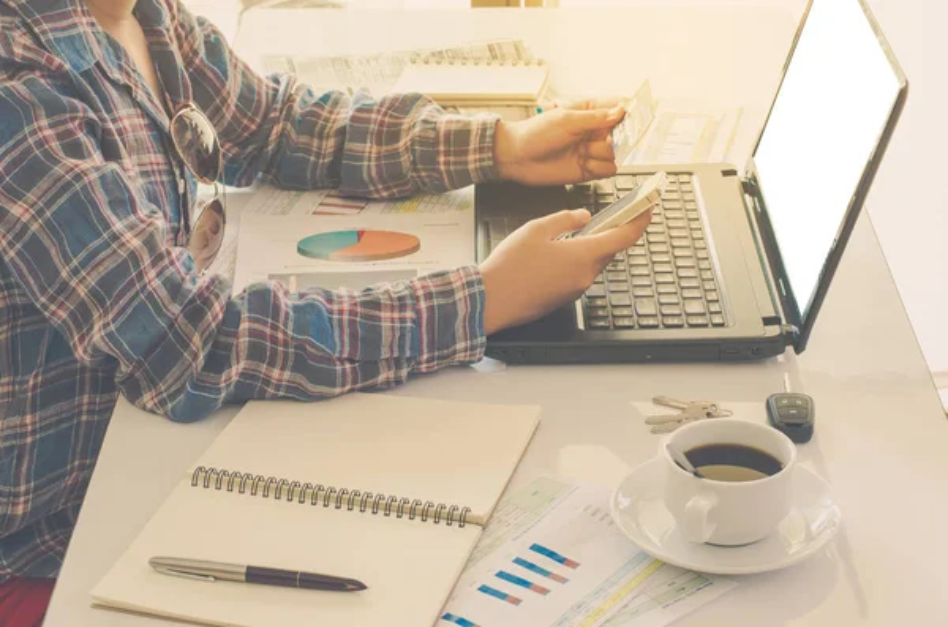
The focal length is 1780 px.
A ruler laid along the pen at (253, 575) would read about 0.14 metres.
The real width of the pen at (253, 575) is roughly 0.01 metres.
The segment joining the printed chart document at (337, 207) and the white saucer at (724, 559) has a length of 0.60 metres.
